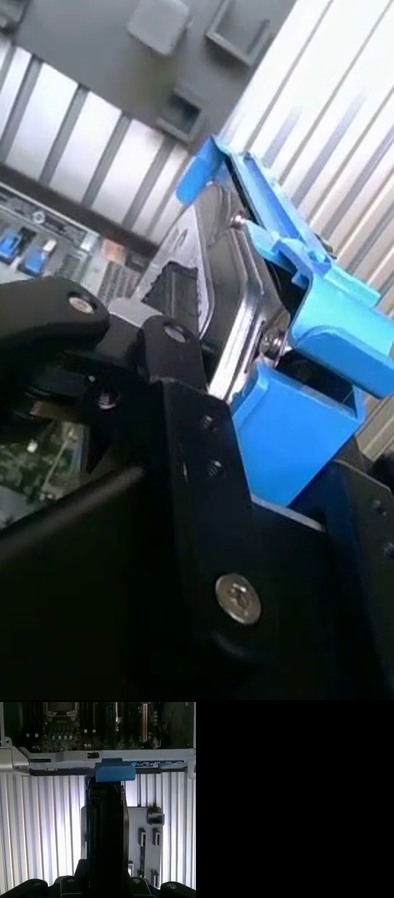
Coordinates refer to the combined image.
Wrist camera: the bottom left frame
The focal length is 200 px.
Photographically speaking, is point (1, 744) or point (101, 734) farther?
point (101, 734)

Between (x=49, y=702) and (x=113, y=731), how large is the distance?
170 millimetres

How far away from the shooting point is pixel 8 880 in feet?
1.702

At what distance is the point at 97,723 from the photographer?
0.481 metres

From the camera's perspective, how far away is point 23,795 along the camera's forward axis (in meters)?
0.509

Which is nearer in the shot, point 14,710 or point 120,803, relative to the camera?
point 120,803

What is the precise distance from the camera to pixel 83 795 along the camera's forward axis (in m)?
0.524

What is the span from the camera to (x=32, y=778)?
0.509 metres

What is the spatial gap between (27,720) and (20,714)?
3.9cm

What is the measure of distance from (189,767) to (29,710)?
0.376 m

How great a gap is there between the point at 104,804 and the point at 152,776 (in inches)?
17.52

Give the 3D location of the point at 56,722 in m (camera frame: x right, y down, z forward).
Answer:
(-0.100, -0.186, 0.484)

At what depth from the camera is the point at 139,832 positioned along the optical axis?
0.538 m

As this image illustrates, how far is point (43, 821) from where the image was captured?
20.42 inches

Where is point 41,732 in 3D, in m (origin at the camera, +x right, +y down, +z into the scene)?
(-0.133, -0.160, 0.476)

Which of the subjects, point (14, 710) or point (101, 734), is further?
point (101, 734)

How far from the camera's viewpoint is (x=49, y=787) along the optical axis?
1.690ft
